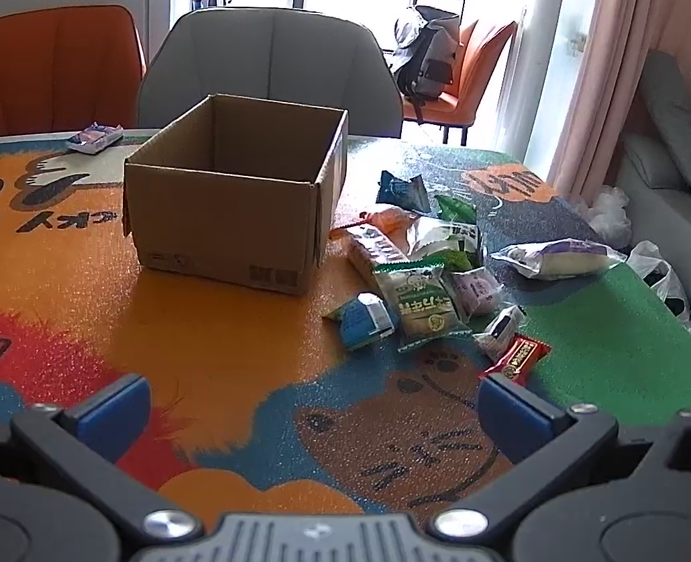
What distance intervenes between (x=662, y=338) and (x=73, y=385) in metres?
0.51

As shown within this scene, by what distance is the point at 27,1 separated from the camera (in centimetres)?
82.4

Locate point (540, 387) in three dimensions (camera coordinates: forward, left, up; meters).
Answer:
(0.355, -0.148, -0.081)

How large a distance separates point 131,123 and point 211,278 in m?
0.66

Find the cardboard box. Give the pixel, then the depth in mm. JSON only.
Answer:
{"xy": [233, 193], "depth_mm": 343}

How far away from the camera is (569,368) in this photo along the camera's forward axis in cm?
37.5

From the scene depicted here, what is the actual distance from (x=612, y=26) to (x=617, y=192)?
0.69 m

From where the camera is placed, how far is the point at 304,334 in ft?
1.21

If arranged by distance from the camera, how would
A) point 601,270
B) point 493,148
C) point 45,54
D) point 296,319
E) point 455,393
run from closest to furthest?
point 455,393 → point 296,319 → point 601,270 → point 45,54 → point 493,148

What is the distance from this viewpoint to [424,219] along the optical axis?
488mm

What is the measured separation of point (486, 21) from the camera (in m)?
1.96

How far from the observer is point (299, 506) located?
0.836ft

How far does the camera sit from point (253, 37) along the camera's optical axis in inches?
32.01

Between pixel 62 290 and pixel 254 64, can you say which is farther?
pixel 254 64

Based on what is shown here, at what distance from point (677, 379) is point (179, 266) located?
449 mm

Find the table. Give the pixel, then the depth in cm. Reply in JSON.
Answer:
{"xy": [201, 320], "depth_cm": 36.3}

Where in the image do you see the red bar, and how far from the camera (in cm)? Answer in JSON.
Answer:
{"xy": [519, 355], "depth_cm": 35.4}

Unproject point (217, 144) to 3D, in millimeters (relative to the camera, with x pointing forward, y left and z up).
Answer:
(524, 141, 149)

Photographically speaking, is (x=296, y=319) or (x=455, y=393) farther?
(x=296, y=319)

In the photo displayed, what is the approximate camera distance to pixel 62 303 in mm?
351
